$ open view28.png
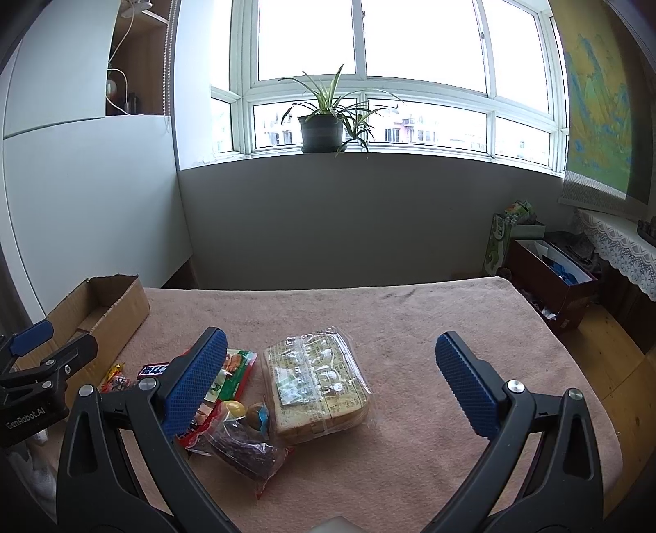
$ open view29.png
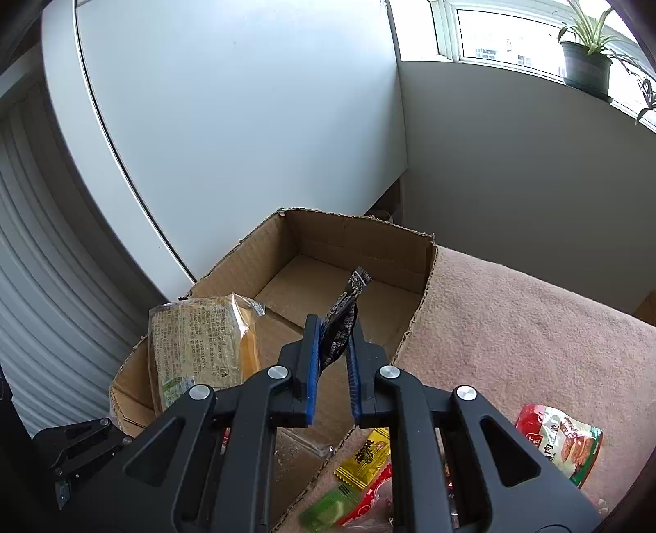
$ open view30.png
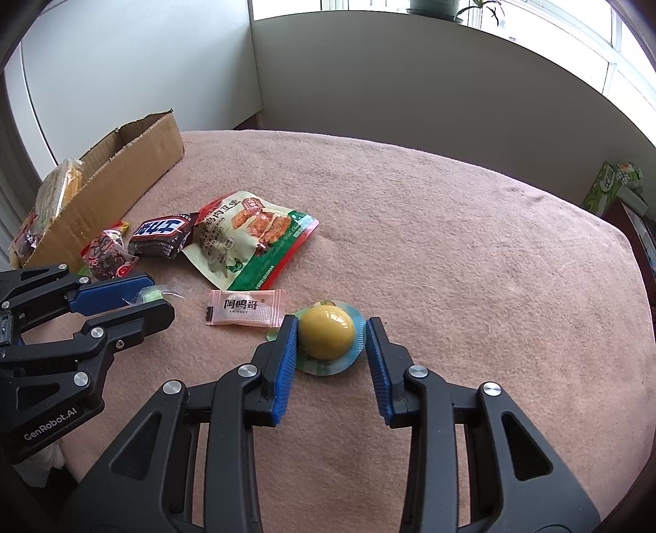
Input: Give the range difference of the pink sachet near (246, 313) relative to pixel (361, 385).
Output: 23 millimetres
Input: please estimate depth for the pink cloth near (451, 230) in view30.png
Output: 170 millimetres
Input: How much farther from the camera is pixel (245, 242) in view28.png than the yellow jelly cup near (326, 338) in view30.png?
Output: 716 millimetres
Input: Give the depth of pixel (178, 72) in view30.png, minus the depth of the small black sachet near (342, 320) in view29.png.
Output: 264 millimetres
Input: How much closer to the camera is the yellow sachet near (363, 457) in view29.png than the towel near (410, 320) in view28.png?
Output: 190 millimetres
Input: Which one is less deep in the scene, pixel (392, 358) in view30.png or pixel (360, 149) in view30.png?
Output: pixel (392, 358) in view30.png
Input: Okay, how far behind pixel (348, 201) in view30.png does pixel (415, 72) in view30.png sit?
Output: 284 millimetres
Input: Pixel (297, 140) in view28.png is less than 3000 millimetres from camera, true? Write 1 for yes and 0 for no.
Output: 1
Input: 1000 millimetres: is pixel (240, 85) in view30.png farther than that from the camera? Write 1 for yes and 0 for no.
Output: 0
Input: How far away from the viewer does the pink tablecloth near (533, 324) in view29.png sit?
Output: 163 millimetres
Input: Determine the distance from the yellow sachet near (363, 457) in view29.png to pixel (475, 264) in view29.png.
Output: 204 millimetres
